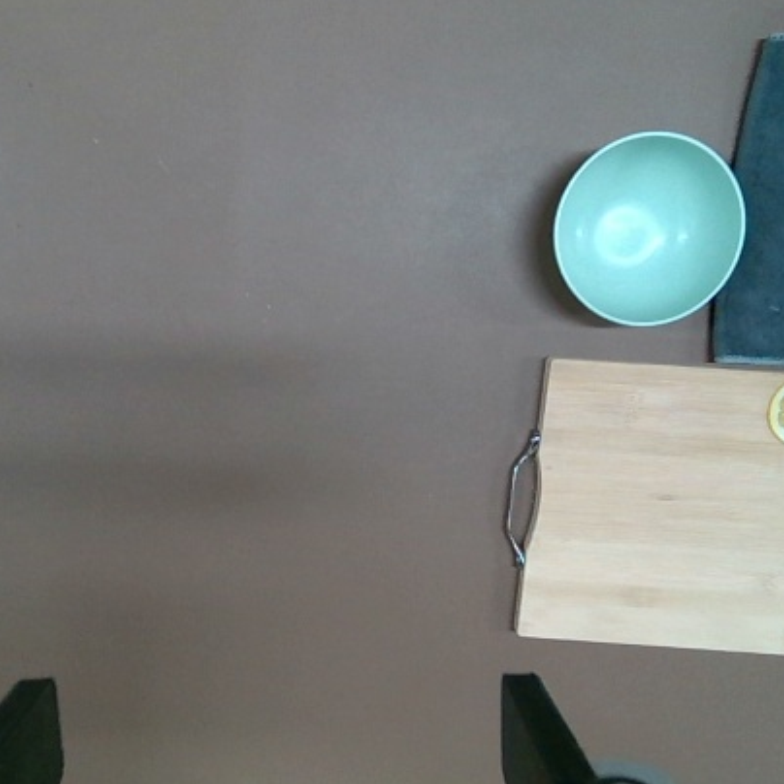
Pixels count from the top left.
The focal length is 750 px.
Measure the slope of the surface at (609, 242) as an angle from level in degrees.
4

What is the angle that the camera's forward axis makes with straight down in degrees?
10

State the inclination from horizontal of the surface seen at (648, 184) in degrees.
23

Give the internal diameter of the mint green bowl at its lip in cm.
12

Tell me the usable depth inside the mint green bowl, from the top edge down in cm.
4

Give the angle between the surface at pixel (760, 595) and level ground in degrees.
1

